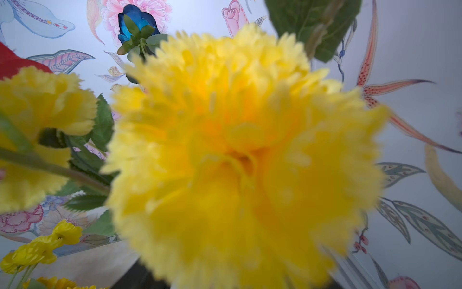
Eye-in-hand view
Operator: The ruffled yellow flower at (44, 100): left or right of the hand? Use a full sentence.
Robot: In the photo, the ruffled yellow flower at (44, 100) is found to the left of the gripper.
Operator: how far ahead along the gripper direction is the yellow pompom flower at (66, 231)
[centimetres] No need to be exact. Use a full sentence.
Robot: Looking down the gripper's axis, the fingertips are behind the yellow pompom flower at (66, 231) by 16 cm.
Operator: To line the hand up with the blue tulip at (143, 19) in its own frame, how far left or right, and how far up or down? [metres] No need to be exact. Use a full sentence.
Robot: Aligning the claw with the blue tulip at (143, 19) in gripper coordinates takes 0.13 m left and 0.13 m up.
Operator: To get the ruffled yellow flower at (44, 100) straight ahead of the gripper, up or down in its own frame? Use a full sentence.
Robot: To aim directly at the ruffled yellow flower at (44, 100), the end effector must shift, in its own frame, up.
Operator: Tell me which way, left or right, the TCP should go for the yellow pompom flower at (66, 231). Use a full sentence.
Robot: To grasp the yellow pompom flower at (66, 231), the jaws have to slide left.
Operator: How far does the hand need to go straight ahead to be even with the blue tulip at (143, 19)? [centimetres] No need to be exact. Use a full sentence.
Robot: To be level with the blue tulip at (143, 19), the gripper must still advance 24 cm.
